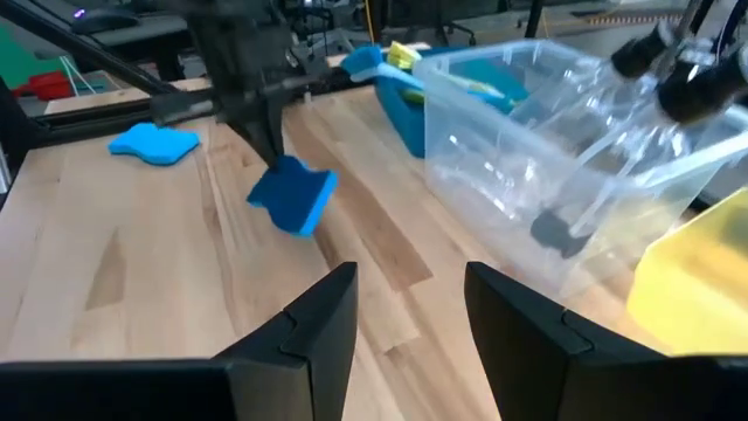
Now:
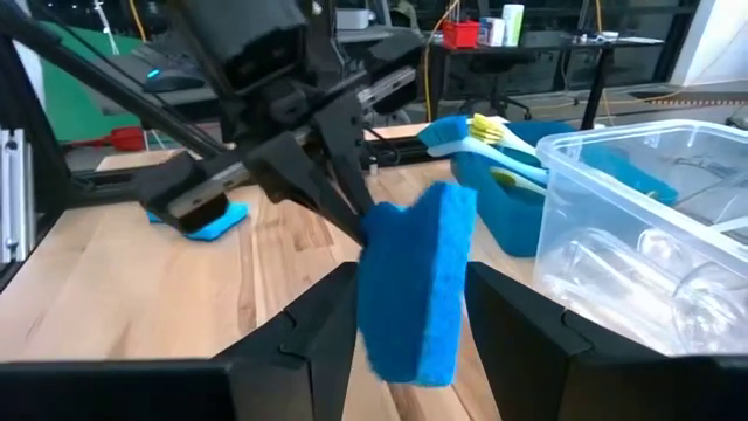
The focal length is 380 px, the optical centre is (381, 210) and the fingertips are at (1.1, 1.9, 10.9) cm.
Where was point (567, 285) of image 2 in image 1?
[451, 172]
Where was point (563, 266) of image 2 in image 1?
[446, 157]
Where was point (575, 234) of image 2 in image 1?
[449, 132]
